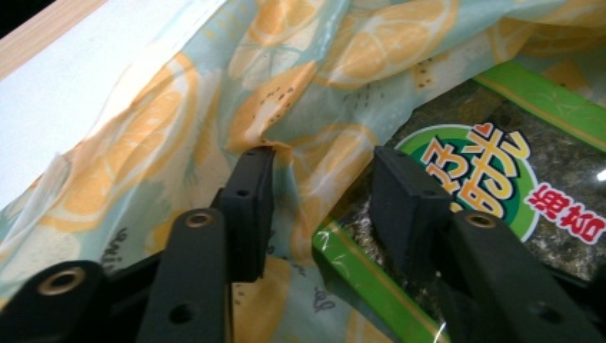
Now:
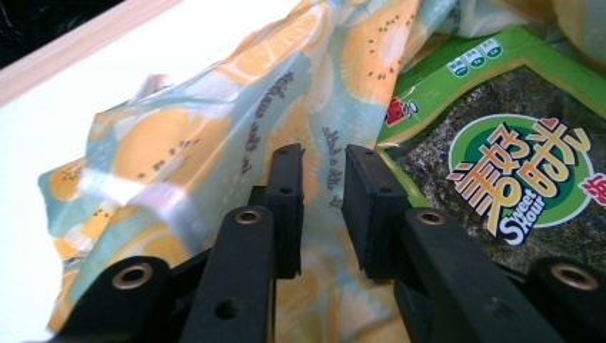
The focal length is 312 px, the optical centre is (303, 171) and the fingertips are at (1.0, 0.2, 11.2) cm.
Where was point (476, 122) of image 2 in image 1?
[407, 139]
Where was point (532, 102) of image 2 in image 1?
[463, 106]
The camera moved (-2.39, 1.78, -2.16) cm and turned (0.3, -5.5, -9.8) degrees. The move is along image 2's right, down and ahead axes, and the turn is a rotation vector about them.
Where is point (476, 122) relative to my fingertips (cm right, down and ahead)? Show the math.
Match in image 1: (407, 139)
Lens distortion: small
Without the rotation = (407, 139) rotated by (-0.3, 5.5, 9.8) degrees = (445, 161)
Disparity in y = 161 - 122 = 39 px
Pixels from centre = 161 - 171 = -10 px
Depth = (focal length * move down - pixels from centre * move ahead) / disparity = (312 * 1.78 - (-10) * (-2.16)) / 39 = (555.36 - 21.6) / 39 = 533.76 / 39 = 13.7 cm
Right of the camera = (x - centre x) * depth / focal length = (476 - 303) * 13.7 / 312 = 7.6 cm
Down from the camera = (y - centre y) * depth / focal length = (122 - 171) * 13.7 / 312 = -2.2 cm
From the fingertips = (right, down, depth) - fingertips = (7.6, -2.2, 13.7) - (1.0, 0.2, 11.2) = (6.6, -2.4, 2.5) cm
Between the fingers? no
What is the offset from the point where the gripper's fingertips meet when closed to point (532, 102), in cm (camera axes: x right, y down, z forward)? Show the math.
Match in image 1: (463, 106)
Lens distortion: small
Without the rotation = (463, 106) rotated by (-0.3, 5.5, 9.8) degrees = (512, 136)
Disparity in y = 136 - 102 = 34 px
Pixels from centre = 136 - 171 = -35 px
Depth = (focal length * move down - pixels from centre * move ahead) / disparity = (312 * 1.78 - (-35) * (-2.16)) / 34 = (555.36 - 75.6) / 34 = 479.76 / 34 = 14.1 cm
Right of the camera ~ 10.5 cm
Down from the camera ~ -3.2 cm
From the fingertips = (right, down, depth) - fingertips = (10.5, -3.2, 14.1) - (1.0, 0.2, 11.2) = (9.5, -3.4, 2.9) cm
Between the fingers? no
